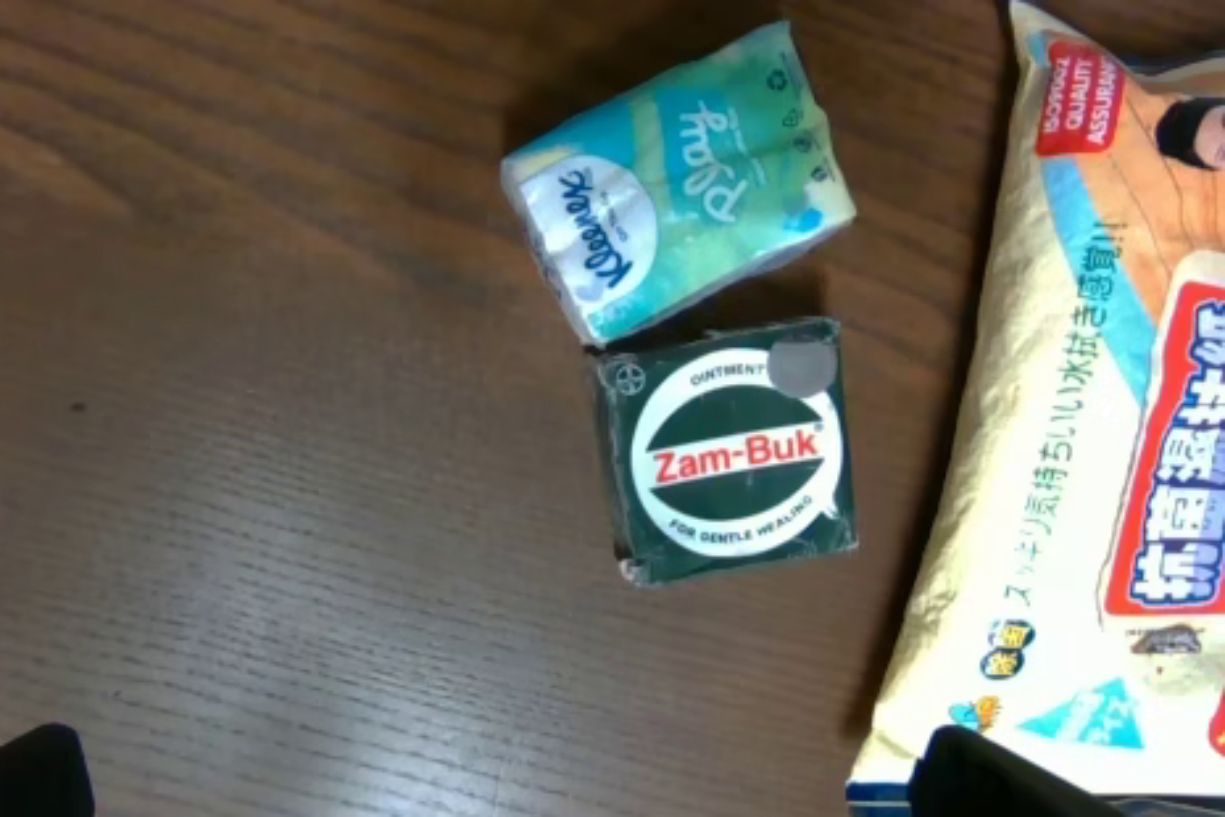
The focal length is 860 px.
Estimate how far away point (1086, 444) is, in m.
0.21
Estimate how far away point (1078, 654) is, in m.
0.22
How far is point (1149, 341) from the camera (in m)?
0.20
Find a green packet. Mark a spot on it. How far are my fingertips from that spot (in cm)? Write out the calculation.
Where the fingertips would meet: pixel (486, 779), depth: about 9.5 cm
Green packet: pixel (678, 188), depth: about 20.3 cm
Forward = object depth - fingertip depth = 20.3 - 9.5 = 10.8 cm
Right of the fingertips: about 4.5 cm
Down from the fingertips: about -10.2 cm
Total distance = sqrt(forward^2 + right^2 + down^2) = sqrt(10.8^2 + 4.5^2 + (-10.2)^2) = 15.5 cm
